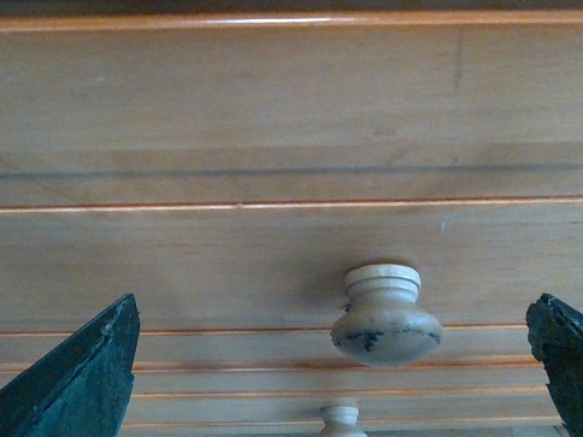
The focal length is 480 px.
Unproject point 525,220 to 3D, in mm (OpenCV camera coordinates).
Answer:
(48, 0, 98)

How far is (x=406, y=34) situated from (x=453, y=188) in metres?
0.04

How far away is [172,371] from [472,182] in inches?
5.42

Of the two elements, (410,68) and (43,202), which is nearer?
(410,68)

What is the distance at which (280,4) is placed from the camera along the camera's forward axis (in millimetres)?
59

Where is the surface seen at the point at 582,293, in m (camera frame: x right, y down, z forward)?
(0.078, 0.020, 0.129)

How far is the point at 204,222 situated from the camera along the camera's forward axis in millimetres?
97

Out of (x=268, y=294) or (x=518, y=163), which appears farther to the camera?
(x=268, y=294)

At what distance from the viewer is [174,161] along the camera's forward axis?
0.266 feet

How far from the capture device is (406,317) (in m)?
0.10

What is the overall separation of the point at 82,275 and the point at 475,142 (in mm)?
92

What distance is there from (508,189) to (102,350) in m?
0.08

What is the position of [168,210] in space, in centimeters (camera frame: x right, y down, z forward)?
(-2.4, -0.2, 9.3)

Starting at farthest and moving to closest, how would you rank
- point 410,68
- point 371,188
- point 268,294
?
point 268,294, point 371,188, point 410,68

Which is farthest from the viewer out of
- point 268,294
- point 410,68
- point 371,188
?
point 268,294

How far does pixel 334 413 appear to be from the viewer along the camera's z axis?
234mm

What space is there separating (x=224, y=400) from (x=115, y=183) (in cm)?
16.3

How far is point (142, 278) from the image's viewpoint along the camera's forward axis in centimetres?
11.7

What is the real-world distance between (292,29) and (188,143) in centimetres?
2.7

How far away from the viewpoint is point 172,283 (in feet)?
0.39

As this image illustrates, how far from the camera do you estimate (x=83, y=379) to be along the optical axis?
79mm

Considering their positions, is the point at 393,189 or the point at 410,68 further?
the point at 393,189

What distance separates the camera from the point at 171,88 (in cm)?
6.7
